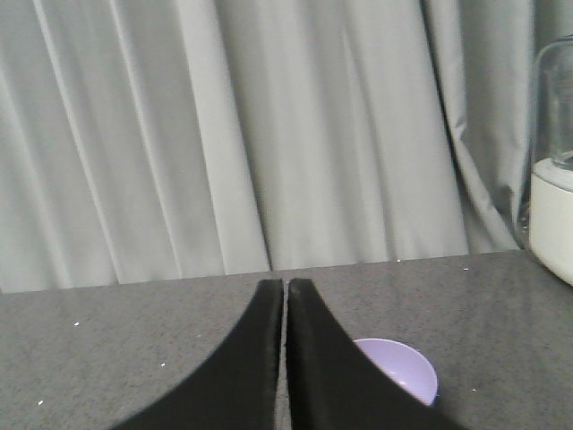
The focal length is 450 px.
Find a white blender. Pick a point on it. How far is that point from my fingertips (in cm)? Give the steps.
Where the fingertips would meet: pixel (287, 312), depth ≈ 12.0 cm
White blender: pixel (543, 232), depth ≈ 70.3 cm
Ahead = object depth − fingertip depth = 70.3 − 12.0 = 58.3 cm
Right of the fingertips ≈ 40.0 cm
Down from the fingertips ≈ 1.9 cm
Distance = √(ahead² + right² + down²) = √(58.3² + 40.0² + 1.9²) = 70.7 cm
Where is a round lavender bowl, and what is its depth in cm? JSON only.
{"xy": [398, 360], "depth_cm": 53.0}
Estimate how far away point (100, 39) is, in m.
0.768
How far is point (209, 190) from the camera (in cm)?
86.3
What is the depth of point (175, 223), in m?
0.874
